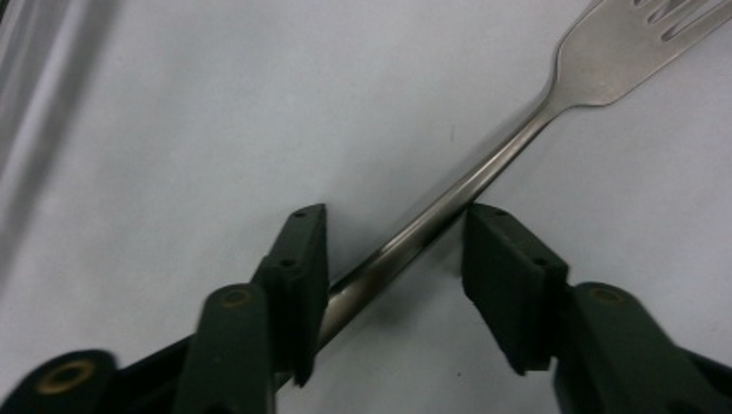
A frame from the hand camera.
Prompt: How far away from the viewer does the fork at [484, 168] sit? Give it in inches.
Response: It's 4.0 in away.

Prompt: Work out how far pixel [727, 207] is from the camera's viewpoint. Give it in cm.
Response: Approximately 10.5 cm.

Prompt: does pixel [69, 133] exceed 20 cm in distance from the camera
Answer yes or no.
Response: no

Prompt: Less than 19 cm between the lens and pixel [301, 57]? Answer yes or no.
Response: yes

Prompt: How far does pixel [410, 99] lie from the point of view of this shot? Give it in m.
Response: About 0.101 m from the camera.

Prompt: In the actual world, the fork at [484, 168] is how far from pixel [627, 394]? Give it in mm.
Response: Straight line: 65 mm.

